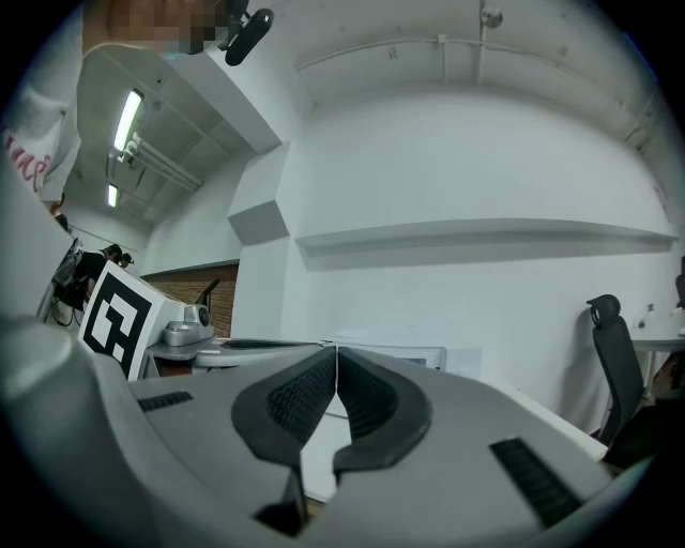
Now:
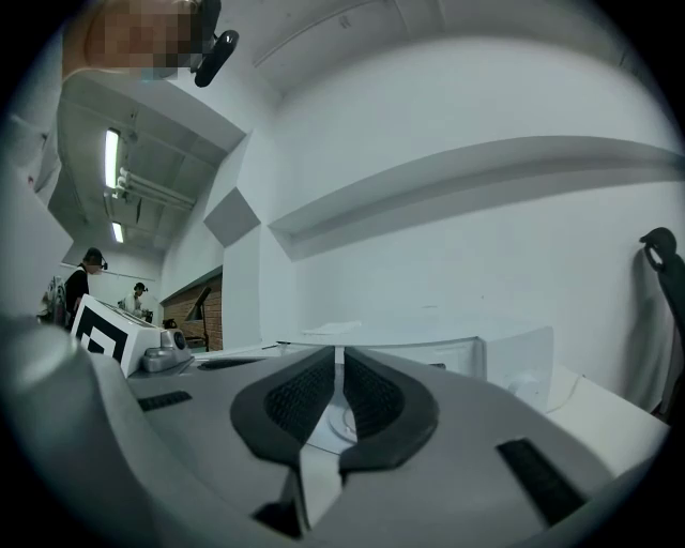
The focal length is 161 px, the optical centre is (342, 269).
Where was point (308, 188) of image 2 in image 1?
[338, 218]
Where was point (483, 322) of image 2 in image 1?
[449, 341]
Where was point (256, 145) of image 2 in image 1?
[293, 159]
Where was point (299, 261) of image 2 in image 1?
[314, 273]
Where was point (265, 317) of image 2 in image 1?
[286, 317]
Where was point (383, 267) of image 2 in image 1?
[385, 291]
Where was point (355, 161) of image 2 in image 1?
[381, 208]
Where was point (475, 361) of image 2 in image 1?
[442, 358]
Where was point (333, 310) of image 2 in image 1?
[340, 318]
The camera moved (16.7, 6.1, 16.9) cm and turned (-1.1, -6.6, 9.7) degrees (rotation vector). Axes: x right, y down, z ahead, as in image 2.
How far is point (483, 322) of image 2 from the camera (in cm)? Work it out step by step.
In image 1: (449, 341)
Lens distortion: too large to triangulate
Estimated depth ≈ 40.4 cm
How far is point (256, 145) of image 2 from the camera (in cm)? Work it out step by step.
In image 1: (293, 159)
Lens distortion: too large to triangulate
Estimated depth ≈ 71.9 cm
